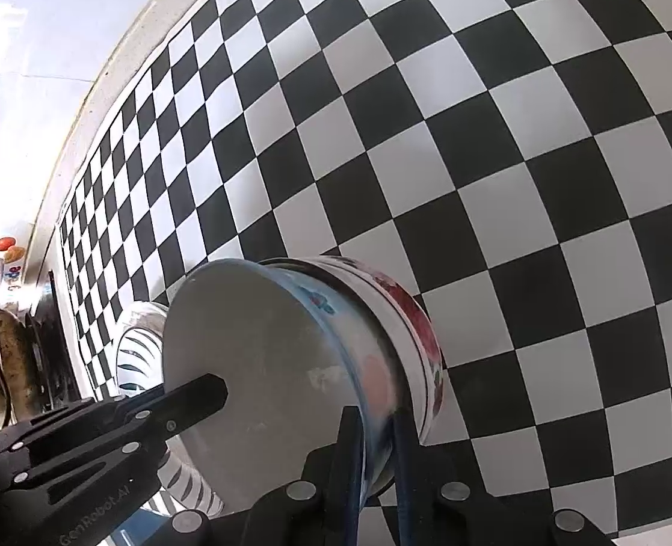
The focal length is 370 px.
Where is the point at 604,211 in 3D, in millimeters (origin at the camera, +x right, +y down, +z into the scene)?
(118, -32, 135)

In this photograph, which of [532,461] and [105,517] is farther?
[532,461]

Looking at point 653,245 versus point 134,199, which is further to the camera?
point 134,199

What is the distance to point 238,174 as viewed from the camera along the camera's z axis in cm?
25.6

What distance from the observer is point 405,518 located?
0.206ft

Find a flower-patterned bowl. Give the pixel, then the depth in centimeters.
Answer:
[415,331], 13.4 centimeters

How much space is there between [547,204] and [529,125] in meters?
0.040

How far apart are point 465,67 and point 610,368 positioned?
0.166 metres

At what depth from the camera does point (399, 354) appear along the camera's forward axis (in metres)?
0.117

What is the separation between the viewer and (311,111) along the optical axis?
0.719ft

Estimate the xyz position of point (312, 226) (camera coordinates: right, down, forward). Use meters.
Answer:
(-0.014, -0.028, 0.223)

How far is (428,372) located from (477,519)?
3.05 inches

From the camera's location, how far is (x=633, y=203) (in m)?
0.126

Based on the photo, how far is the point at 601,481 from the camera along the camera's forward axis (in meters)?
0.134

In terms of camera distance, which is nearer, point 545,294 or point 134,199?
point 545,294

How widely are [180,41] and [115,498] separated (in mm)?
386

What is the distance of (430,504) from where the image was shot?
0.212ft

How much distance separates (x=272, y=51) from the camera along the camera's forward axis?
23.6 centimetres
